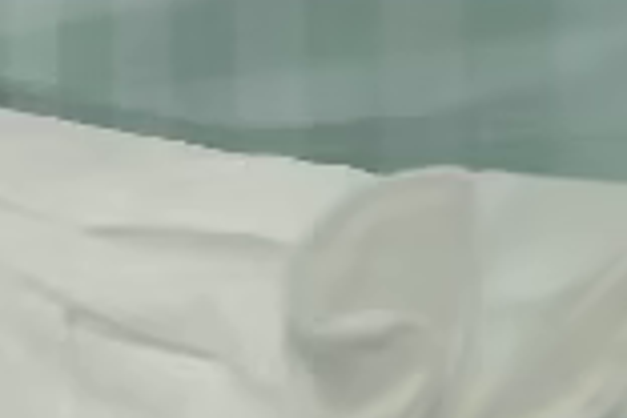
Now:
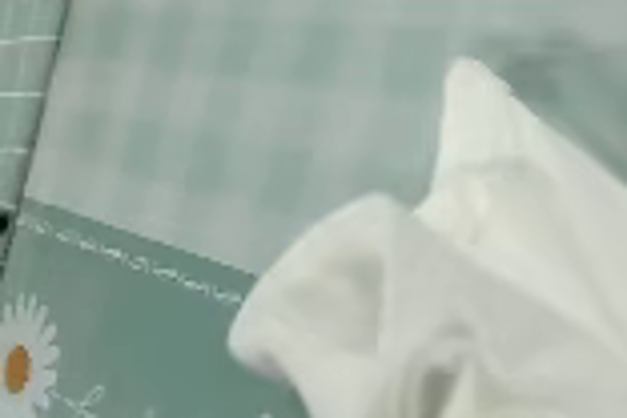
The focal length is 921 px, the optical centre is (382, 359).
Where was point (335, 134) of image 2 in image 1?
out of view
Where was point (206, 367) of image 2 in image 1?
out of view
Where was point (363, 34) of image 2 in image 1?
out of view
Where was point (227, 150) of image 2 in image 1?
out of view
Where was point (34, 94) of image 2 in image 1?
out of view
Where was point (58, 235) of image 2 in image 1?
out of view
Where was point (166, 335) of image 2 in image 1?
out of view
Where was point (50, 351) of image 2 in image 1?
out of view
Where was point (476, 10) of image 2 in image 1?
out of view
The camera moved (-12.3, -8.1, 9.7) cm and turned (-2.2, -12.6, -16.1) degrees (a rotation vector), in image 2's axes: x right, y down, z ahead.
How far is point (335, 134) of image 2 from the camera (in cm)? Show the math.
Same point in image 1: out of view, so can't triangulate
Depth by eye ≈ 54.2 cm
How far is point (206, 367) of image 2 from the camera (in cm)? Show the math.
Same point in image 1: out of view, so can't triangulate
Depth by eye ≈ 59.8 cm
